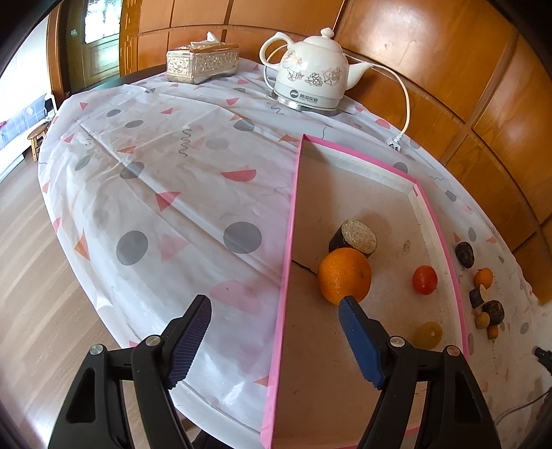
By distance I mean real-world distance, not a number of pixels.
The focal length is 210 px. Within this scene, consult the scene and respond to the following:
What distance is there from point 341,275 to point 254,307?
6.2 cm

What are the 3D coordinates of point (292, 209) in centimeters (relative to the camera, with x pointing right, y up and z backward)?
(1.3, 2.3, -15.6)

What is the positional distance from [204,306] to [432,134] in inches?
21.93

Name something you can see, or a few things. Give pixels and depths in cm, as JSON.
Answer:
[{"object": "shallow pink-rimmed cardboard tray", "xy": [288, 241], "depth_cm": 14.2}, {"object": "yellow fruit", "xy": [428, 334], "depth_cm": 13.1}, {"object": "small red fruit", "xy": [424, 279], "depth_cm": 16.1}, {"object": "dark cut-ended chunk", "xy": [353, 238], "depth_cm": 15.6}]

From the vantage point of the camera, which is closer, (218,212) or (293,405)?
(293,405)

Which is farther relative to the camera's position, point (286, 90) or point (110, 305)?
point (286, 90)

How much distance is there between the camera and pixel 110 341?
123 mm

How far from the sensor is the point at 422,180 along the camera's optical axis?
29.5 centimetres

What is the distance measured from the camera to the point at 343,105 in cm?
41.1

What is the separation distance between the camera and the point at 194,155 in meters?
0.217

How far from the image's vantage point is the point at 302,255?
0.555 feet

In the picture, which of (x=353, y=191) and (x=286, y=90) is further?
(x=286, y=90)

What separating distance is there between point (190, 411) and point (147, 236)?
5.40 inches

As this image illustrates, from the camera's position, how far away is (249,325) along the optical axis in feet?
0.437

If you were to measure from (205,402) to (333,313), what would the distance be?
0.113m

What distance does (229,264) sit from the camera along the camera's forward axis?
15.3 cm

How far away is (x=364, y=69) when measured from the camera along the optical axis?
29.3 cm

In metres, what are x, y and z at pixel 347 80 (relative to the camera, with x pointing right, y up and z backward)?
(0.148, 0.323, -0.318)
